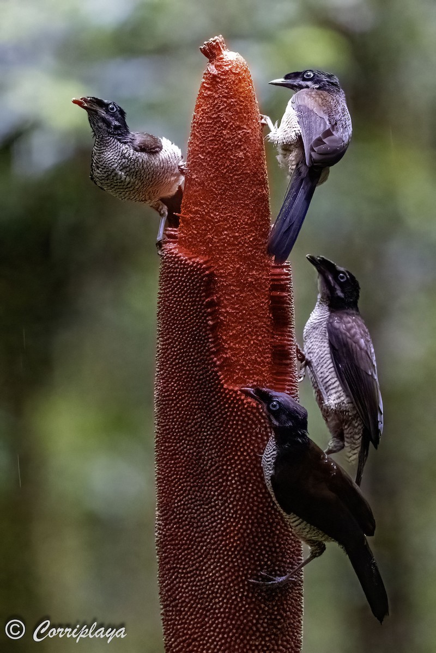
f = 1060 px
The true width of the bird with open beak seen at (133, 161) is 87 mm.
The real width of the gray-winged bird seen at (307, 147) is roughly 82 mm.
The 3D distance between the bird seen at (315, 497) and the gray-winged bird seen at (307, 147) comes to 369 mm.
